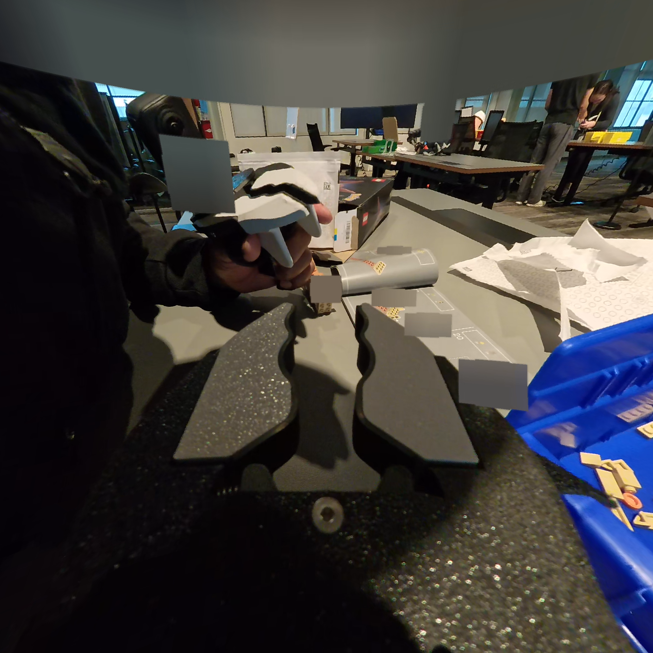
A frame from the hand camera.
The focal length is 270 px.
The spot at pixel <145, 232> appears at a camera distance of 315 mm.
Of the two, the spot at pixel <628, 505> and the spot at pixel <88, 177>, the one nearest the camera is the spot at pixel <628, 505>.
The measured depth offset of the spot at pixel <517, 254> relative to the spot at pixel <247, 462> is 292 mm.
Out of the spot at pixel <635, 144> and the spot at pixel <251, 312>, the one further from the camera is the spot at pixel <635, 144>.
